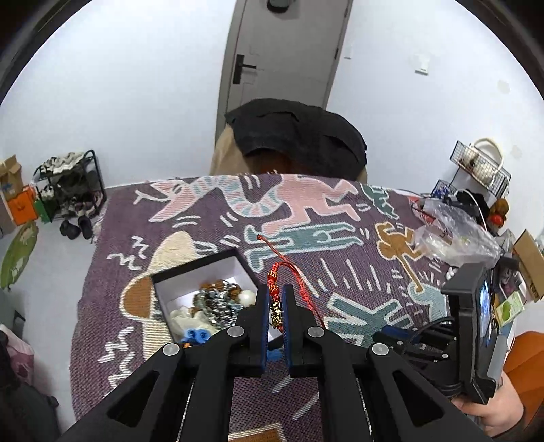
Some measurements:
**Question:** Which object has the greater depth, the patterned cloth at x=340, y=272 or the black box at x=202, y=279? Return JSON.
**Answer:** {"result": "patterned cloth"}

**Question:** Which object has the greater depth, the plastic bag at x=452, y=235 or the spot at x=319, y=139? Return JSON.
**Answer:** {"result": "spot at x=319, y=139"}

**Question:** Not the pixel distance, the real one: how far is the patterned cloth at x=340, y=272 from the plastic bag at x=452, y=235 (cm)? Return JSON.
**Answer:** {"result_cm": 33.0}

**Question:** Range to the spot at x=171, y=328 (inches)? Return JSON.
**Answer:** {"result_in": 6.4}

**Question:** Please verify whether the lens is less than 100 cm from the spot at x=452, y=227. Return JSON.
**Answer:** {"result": true}

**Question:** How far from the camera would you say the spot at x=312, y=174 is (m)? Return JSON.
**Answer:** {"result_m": 0.631}

